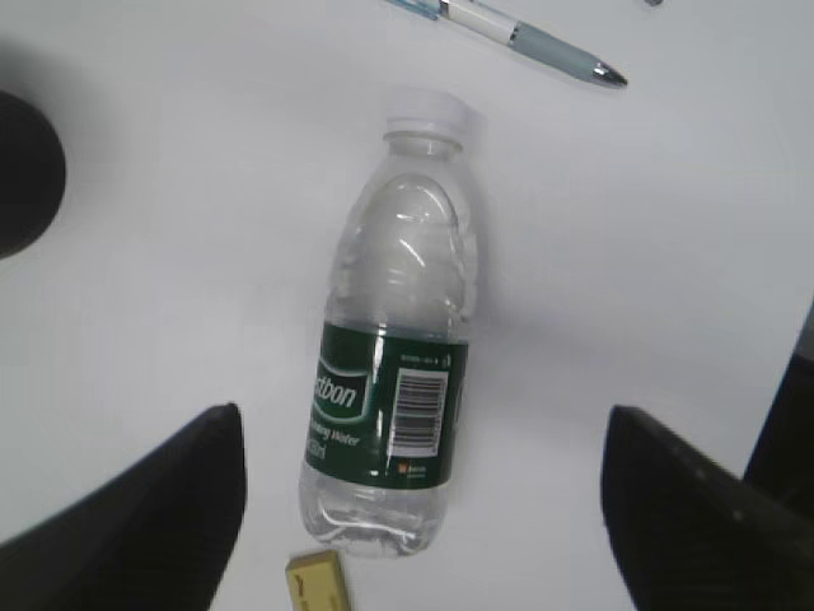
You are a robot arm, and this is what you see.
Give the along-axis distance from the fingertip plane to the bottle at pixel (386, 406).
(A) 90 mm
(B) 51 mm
A
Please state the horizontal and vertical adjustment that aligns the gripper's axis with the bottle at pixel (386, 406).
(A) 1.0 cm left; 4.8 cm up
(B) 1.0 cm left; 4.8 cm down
B
